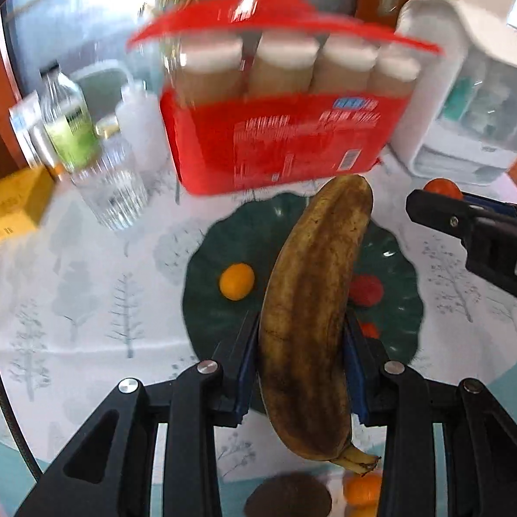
**I need the width of the small orange at (236, 283). Report lengths in meters.**
0.037

**Which is the more distant of the green plate at (253, 234) and the small orange at (236, 283)?**
green plate

